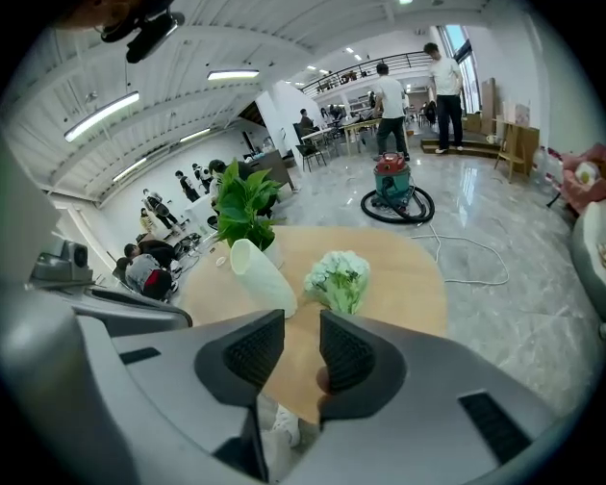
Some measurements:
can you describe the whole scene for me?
it's a big bright indoor space with a shiny grey floor, white walls and strip lights on the ceiling. a gripper is reaching toward a round wooden table with a leafy plant, a white cylinder-like object and a pale bunch of what look like flowers. several people are standing or sitting around the room in the background.
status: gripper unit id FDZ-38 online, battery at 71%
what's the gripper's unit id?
the gripper's unit id is FDZ-38.
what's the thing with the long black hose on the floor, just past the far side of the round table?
it looks like a teal and red vacuum cleaner.
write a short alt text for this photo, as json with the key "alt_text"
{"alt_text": "fisheye view of gripper jaws in front of a round wooden table in a bright, busy workspace"}
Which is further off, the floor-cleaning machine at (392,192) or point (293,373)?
The floor-cleaning machine at (392,192)
